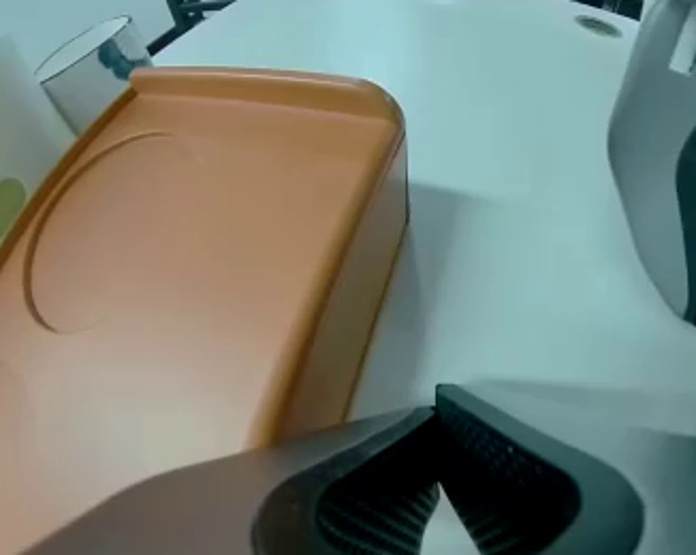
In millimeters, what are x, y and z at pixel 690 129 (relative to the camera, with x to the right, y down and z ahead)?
(80, -34, 45)

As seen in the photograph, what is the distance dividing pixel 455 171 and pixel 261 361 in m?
0.15

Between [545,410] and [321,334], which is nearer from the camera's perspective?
[321,334]

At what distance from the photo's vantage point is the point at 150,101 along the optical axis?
14.3 cm

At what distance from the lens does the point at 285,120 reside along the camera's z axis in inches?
4.68

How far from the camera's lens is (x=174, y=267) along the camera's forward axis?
0.10m

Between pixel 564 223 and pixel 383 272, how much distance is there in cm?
10.7

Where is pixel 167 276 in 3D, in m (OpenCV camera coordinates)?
(-0.056, 0.001, 0.097)

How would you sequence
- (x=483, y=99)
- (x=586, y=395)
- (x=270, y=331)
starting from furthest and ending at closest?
(x=483, y=99) → (x=586, y=395) → (x=270, y=331)

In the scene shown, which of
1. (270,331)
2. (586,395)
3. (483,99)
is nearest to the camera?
(270,331)

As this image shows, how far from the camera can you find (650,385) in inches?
4.09

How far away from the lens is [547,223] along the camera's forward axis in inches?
5.88

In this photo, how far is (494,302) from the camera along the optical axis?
136 millimetres

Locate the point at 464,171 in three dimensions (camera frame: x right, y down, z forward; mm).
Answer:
(67, -62, 173)

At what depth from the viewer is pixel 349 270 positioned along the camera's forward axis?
0.10m

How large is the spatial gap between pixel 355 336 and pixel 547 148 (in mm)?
174

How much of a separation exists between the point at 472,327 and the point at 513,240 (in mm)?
53

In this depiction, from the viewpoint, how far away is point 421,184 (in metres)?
0.17

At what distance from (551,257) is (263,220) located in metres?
0.13

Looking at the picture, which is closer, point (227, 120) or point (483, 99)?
point (227, 120)

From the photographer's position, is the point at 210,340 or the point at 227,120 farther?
the point at 227,120

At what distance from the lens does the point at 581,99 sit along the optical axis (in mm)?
193

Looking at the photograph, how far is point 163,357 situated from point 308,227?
0.06m
